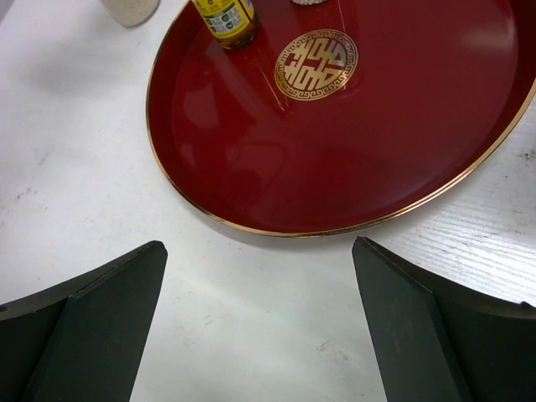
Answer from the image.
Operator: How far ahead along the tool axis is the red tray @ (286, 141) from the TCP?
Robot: Approx. 5 in.
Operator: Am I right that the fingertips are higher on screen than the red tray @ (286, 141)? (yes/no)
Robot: No.
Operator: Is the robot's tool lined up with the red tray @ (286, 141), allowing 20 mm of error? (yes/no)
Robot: no
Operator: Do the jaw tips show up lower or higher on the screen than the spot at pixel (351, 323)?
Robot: Higher.
